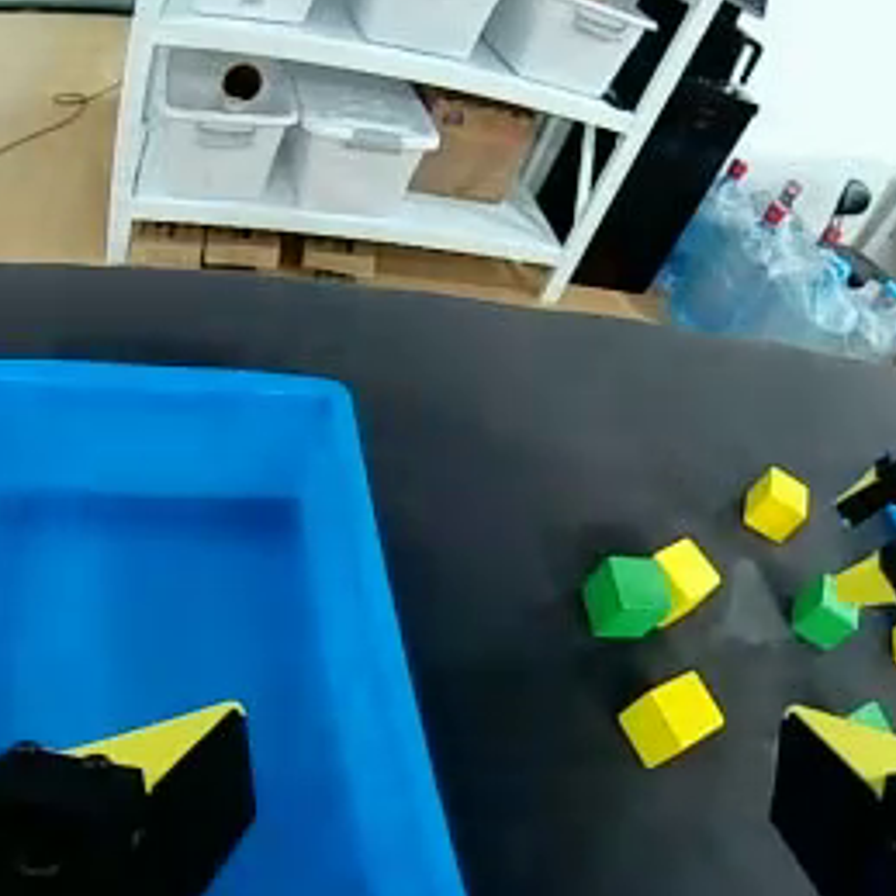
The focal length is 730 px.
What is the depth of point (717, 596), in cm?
40.3
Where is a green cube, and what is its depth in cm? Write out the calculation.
Location: (627, 593)
Edge pixels: (582, 598), (669, 598)
Size in the image = 669 - 582 = 87 px
Physical size ≈ 4.2 cm
Distance = focal length · physical size / size in the image = 730 · 4.2 / 87 = 35.2 cm
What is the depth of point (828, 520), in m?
0.499
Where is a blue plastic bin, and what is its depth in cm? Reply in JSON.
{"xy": [136, 548], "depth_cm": 28.0}
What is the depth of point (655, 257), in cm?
204.2
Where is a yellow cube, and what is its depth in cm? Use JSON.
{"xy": [672, 714], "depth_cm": 30.2}
